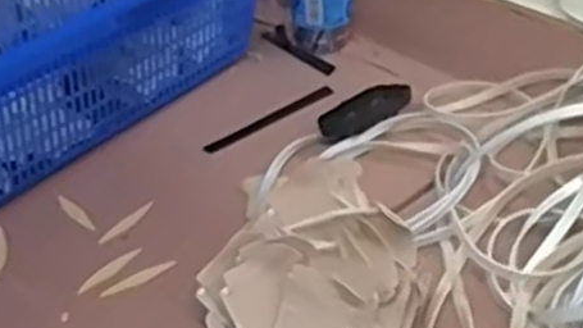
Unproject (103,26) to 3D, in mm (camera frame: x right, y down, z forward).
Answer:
(-178, -130, 854)

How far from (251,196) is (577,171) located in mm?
281

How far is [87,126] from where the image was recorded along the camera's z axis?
90.5 centimetres

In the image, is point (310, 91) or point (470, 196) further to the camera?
point (310, 91)

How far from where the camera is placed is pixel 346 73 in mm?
1019

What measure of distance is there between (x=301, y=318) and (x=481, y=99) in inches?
15.16

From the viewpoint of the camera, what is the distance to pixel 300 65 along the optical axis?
102.3cm

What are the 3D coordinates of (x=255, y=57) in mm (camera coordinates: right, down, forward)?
(-42, -124, 1058)

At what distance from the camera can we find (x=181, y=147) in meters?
0.917

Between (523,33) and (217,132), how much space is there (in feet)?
1.076

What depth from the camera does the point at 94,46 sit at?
0.860 meters

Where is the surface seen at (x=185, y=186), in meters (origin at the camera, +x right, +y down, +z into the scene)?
(-0.101, 0.021, 0.868)

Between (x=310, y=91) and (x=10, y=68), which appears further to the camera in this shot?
(x=310, y=91)

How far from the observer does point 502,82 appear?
3.074ft

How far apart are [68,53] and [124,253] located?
194 millimetres

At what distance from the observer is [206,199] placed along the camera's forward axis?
0.850 meters

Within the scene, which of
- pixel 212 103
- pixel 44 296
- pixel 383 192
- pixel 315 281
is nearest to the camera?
pixel 315 281

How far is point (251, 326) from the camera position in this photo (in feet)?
2.206

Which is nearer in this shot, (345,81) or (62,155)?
(62,155)

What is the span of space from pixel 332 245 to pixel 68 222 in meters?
0.276

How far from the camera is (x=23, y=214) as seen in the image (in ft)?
2.802

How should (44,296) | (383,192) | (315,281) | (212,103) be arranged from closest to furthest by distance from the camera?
(315,281) → (44,296) → (383,192) → (212,103)

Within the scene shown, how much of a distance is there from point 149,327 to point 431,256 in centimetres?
23.8
